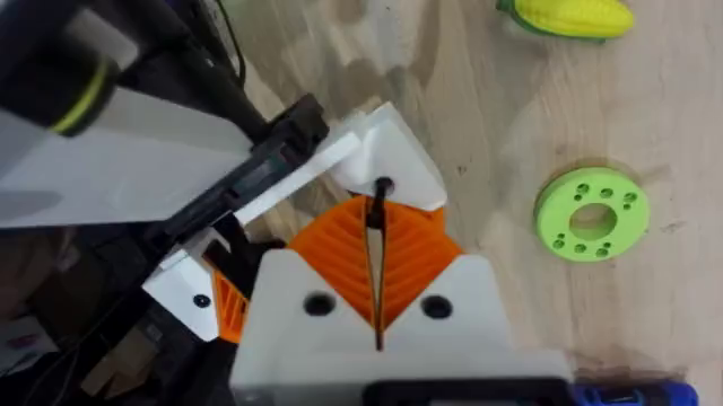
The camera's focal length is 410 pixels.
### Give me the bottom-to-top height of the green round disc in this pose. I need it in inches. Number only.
0.9

